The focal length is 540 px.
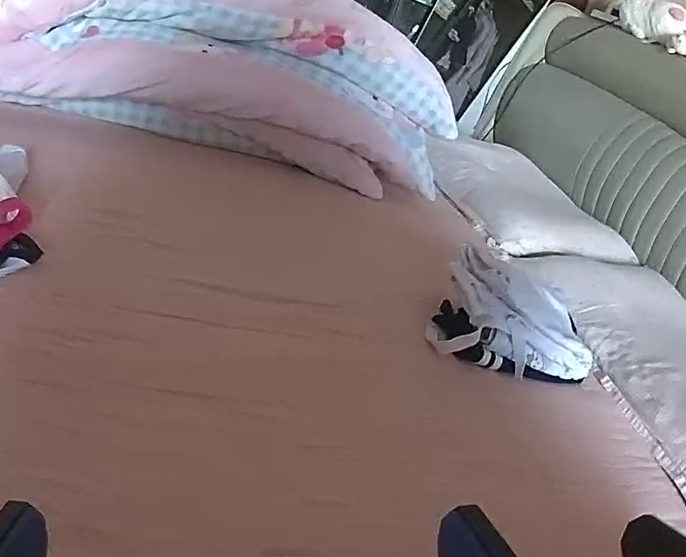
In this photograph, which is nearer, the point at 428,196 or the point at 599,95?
the point at 428,196

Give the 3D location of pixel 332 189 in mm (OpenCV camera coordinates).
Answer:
(-15, -156, 940)

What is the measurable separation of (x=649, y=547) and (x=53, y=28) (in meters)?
0.988

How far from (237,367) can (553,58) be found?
1510 mm

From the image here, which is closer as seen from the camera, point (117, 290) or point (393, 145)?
point (117, 290)

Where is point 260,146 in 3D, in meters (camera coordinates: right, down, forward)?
(-0.140, -0.237, 0.935)

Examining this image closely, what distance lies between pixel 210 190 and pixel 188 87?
0.670ft

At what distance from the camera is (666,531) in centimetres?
13.4

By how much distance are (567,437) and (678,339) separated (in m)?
0.415

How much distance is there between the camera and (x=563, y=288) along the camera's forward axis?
873 mm

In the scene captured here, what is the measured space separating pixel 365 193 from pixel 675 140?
792 millimetres

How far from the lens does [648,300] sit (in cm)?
90.7

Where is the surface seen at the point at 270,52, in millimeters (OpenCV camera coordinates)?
(-110, -396, 876)

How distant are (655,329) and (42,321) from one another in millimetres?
910

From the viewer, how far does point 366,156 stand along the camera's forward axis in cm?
94.2

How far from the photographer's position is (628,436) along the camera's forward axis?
62.0 centimetres

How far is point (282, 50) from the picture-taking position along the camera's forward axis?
2.892 ft

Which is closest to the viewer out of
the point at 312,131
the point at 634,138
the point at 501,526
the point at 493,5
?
the point at 501,526

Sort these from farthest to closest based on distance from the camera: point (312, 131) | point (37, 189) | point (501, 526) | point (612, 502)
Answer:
point (312, 131) > point (37, 189) > point (612, 502) > point (501, 526)

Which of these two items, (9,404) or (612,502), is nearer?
(9,404)

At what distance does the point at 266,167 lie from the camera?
927 mm

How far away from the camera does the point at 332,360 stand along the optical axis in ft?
1.745

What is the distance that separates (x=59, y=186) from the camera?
644mm
